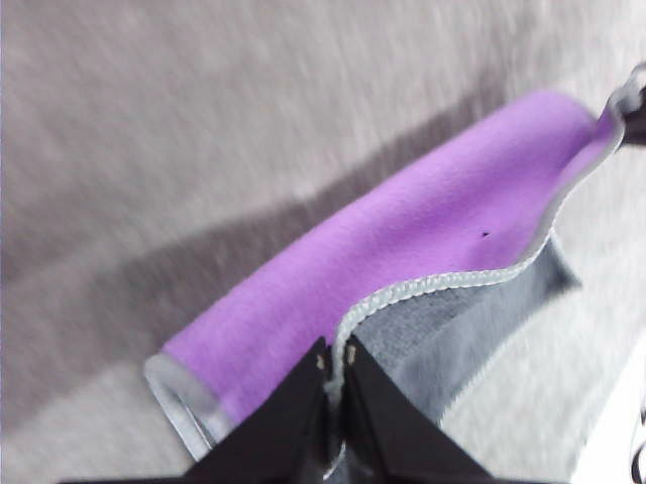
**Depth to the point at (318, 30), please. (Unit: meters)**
Close to 0.178 meters.

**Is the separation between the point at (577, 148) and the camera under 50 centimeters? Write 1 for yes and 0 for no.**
1

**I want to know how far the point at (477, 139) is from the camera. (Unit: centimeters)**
Roughly 23.1 centimeters.

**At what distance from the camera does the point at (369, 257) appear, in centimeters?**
Maybe 18.2 centimeters.

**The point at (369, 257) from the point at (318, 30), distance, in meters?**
About 0.090 meters.

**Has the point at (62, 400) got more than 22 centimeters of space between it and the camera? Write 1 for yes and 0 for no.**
0

